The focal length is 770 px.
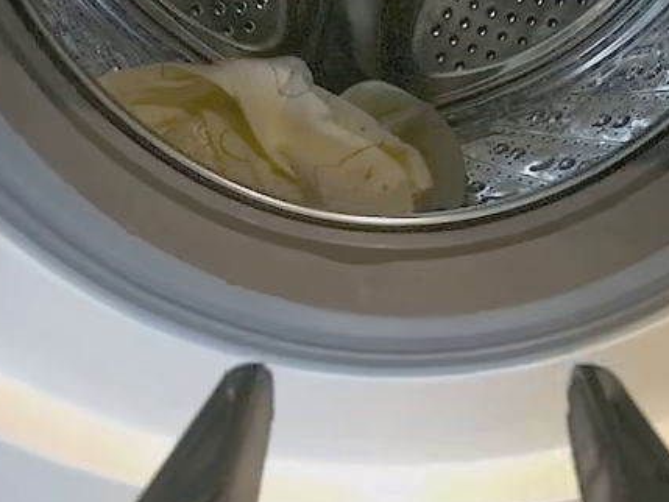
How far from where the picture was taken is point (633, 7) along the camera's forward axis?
520 millimetres

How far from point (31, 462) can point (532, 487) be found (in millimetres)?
217

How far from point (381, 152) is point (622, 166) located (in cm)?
17.3

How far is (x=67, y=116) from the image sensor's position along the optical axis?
30.3 centimetres

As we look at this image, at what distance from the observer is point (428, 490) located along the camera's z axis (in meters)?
0.349

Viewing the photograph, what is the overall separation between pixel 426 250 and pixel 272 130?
181 millimetres

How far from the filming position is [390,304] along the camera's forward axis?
30.3cm

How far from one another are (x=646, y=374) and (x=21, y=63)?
27.1 centimetres

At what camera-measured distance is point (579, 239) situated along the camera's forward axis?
1.020 ft

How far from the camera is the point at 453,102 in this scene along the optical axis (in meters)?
0.588

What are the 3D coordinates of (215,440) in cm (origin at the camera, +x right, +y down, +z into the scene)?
(-1.4, 2.2, 9.0)

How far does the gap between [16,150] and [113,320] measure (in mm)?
75

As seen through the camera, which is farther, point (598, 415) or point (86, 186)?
point (86, 186)

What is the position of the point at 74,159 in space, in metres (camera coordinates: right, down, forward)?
(-0.090, -0.032, 0.281)

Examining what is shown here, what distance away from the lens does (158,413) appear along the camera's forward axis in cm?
33.1

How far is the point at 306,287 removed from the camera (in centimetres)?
30.8

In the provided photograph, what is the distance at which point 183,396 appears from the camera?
1.067 ft

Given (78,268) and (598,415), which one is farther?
(78,268)

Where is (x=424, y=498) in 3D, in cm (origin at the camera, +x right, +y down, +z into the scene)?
(4.2, 11.5, 34.8)

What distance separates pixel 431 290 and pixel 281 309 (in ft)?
0.203
